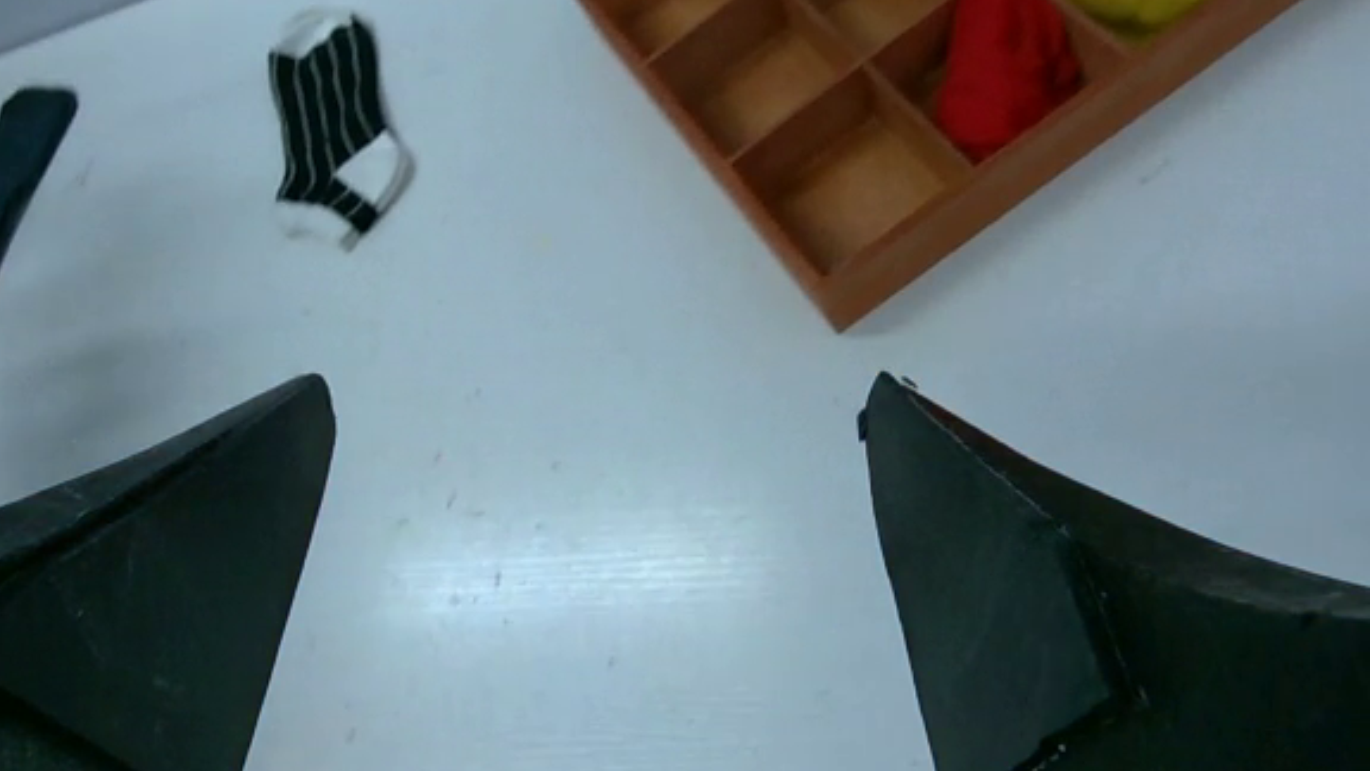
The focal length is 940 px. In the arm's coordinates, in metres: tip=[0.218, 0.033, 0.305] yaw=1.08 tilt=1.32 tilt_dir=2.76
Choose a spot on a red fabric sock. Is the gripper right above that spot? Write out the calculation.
Red fabric sock: at (1014, 65)
Spot straight below the gripper: (894, 592)
Offset right in the image ≈ 0.087 m
Offset up in the image ≈ 0.224 m
Image right, in the arm's axes = (cos(yaw), sin(yaw)) = (cos(1.08), sin(1.08)) = (0.471, 0.882)
Image up, in the arm's axes = (-sin(yaw), cos(yaw)) = (-0.882, 0.471)
Move = offset right × image right + offset up × image up = 0.087 × (0.471, 0.882) + 0.224 × (-0.882, 0.471) = (-0.157, 0.182) m
New position = tip + move = (0.218, 0.033) + (-0.157, 0.182) = (0.061, 0.215) m
Length of the move = √((-0.157)² + 0.182²) = 0.240 m
Lined up (within 0.02 m)? 0.240 ≥ 0.02, so no
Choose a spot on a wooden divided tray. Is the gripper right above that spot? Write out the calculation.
Wooden divided tray: at (781, 5)
Spot straight below the gripper: (894, 592)
Offset right in the image ≈ -0.023 m
Offset up in the image ≈ 0.311 m
Image right, in the arm's axes = (cos(yaw), sin(yaw)) = (cos(1.08), sin(1.08)) = (0.471, 0.882)
Image up, in the arm's axes = (-sin(yaw), cos(yaw)) = (-0.882, 0.471)
Move = offset right × image right + offset up × image up = -0.023 × (0.471, 0.882) + 0.311 × (-0.882, 0.471) = (-0.285, 0.126) m
New position = tip + move = (0.218, 0.033) + (-0.285, 0.126) = (-0.067, 0.159) m
Length of the move = √((-0.285)² + 0.126²) = 0.312 m
Lined up (within 0.02 m)? 0.312 ≥ 0.02, so no
